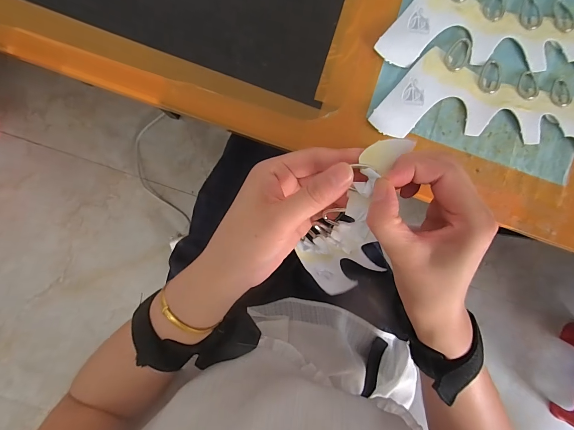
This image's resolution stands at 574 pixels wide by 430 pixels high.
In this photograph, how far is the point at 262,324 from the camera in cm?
35.6

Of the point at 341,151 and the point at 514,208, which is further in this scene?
the point at 514,208

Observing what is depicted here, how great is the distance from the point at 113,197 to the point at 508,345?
4.736 ft

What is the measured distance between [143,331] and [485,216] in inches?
10.32

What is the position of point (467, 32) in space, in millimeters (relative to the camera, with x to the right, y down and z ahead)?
(169, -170, 264)

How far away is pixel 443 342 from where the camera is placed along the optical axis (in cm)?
21.7

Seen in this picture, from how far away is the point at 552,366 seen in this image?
1053 millimetres

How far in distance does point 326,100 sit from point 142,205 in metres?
0.906

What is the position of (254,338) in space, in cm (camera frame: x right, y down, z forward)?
(-2.9, 11.5, 29.0)

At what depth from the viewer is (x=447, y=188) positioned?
0.581ft

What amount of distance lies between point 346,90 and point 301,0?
0.094m

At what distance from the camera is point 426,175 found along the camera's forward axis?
0.180 metres

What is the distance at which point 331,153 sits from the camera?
0.676 feet

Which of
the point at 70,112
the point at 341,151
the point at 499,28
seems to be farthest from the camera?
the point at 70,112

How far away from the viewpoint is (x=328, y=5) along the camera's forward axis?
26.8 cm

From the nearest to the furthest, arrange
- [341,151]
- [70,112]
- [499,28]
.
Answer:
1. [341,151]
2. [499,28]
3. [70,112]

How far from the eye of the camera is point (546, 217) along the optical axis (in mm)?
277

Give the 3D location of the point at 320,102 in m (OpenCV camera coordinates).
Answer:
(0.031, -0.104, 0.271)

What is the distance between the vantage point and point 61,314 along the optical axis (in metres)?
1.008

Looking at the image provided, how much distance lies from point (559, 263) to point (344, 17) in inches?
46.22

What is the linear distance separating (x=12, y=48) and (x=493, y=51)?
430 mm

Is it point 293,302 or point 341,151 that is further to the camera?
point 293,302
